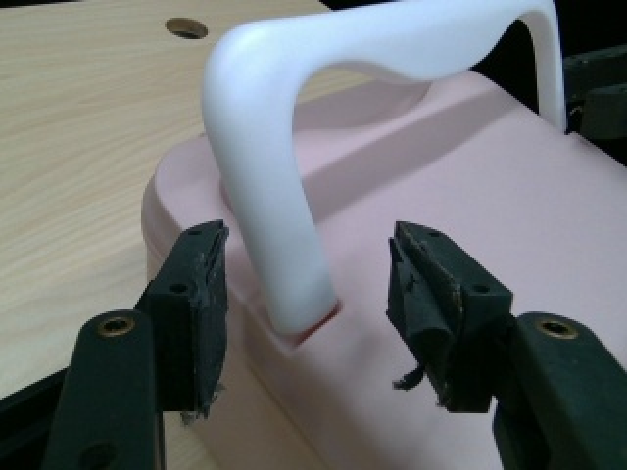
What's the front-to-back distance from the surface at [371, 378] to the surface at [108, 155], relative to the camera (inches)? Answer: about 8.4 in
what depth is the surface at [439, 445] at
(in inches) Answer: about 4.0 in
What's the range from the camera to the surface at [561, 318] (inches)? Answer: about 3.0 in
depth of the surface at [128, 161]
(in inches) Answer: about 12.9 in
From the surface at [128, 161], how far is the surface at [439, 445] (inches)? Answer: about 12.1 in
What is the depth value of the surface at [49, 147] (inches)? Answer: about 12.2 in
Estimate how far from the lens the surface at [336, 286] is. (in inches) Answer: about 5.6 in
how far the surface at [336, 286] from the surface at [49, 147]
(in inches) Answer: about 11.2 in
